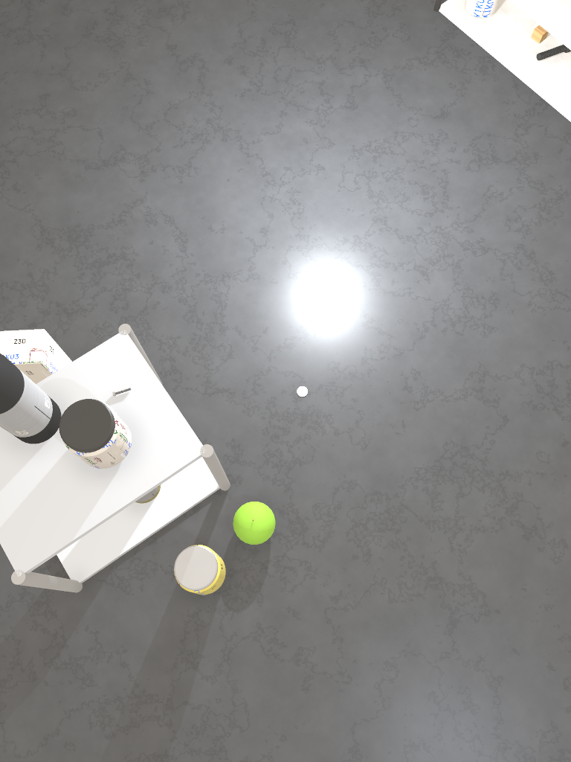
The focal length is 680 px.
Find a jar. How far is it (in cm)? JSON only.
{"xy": [199, 570], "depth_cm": 111.1}
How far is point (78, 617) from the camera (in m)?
1.20
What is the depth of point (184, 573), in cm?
111.0
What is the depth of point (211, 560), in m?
1.12
